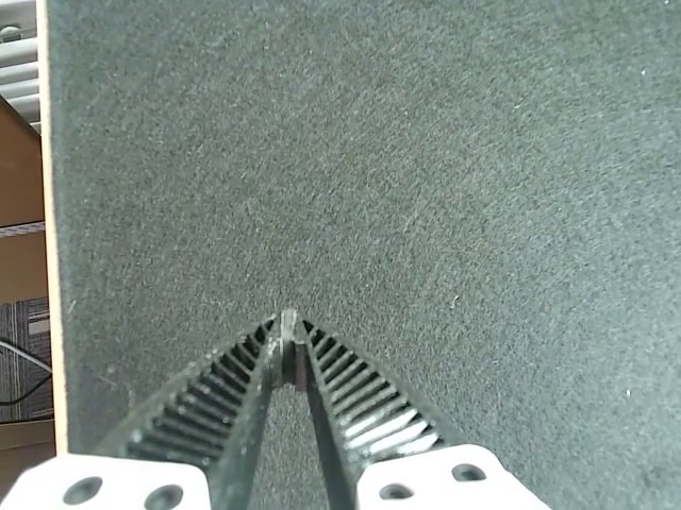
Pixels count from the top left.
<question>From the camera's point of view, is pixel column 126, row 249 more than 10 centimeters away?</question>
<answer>Yes.</answer>
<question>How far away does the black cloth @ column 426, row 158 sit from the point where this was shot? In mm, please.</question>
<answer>Approx. 237 millimeters.</answer>
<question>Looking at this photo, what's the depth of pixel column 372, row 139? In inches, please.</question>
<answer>Approx. 9.4 inches.</answer>
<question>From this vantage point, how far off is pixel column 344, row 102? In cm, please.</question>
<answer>Approx. 24.0 centimeters.</answer>
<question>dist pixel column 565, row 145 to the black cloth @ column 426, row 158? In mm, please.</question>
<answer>Approx. 71 millimeters.</answer>
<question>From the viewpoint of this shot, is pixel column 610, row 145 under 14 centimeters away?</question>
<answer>No.</answer>
